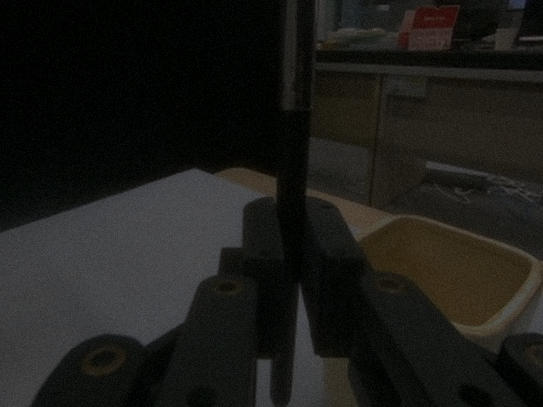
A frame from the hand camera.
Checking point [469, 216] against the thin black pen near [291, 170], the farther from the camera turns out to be point [469, 216].
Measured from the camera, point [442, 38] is 60.9 inches away.
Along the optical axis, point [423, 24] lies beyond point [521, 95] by 12.8 inches.
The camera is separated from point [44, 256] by 15.6 inches.
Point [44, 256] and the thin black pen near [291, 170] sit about 16.3 inches from each other.
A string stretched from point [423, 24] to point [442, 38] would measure 4.0 inches.
